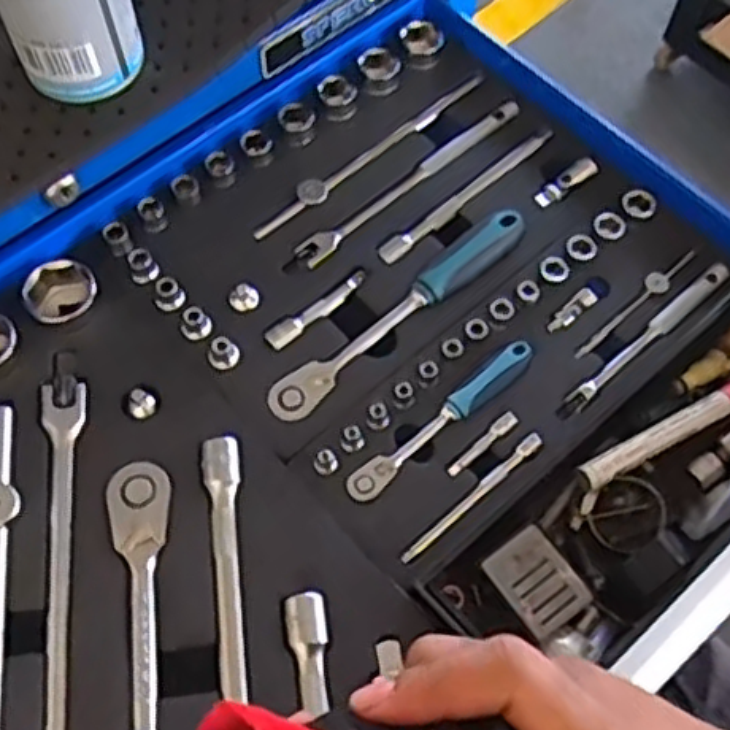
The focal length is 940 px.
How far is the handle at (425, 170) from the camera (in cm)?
58.9
